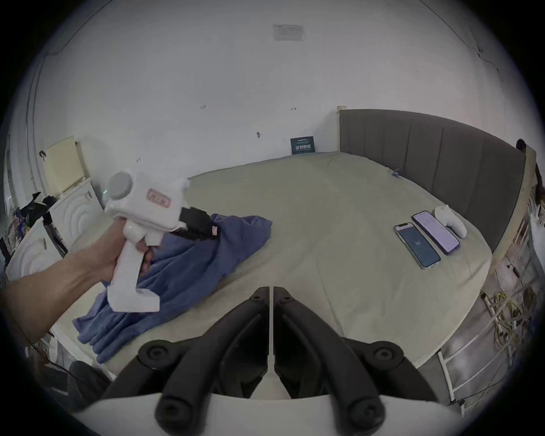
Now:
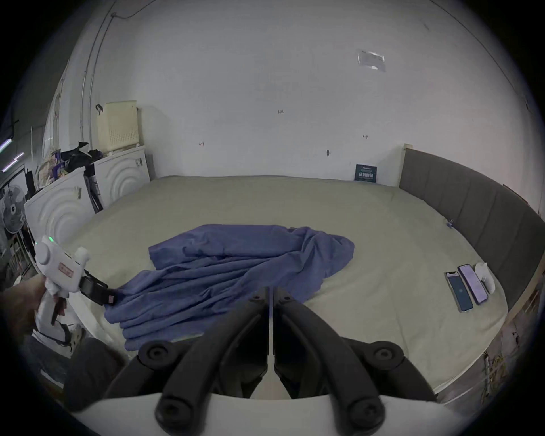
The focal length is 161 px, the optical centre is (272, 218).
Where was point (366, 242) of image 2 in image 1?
[290, 215]
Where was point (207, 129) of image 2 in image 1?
[140, 144]
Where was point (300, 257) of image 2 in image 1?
[207, 246]
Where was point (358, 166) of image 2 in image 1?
[292, 140]
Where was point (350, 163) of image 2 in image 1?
[283, 139]
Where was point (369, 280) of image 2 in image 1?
[290, 255]
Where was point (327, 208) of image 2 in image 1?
[254, 190]
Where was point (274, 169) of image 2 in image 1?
[210, 165]
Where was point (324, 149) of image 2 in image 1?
[254, 132]
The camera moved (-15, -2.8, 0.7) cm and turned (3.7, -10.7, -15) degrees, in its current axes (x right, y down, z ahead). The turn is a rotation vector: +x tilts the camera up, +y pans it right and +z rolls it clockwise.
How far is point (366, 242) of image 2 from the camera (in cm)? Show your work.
In image 1: (290, 215)
Lens distortion: too large to triangulate
Depth ≈ 42.7 cm
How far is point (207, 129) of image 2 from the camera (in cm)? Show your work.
In image 1: (140, 144)
Lens distortion: too large to triangulate
Depth ≈ 106.6 cm
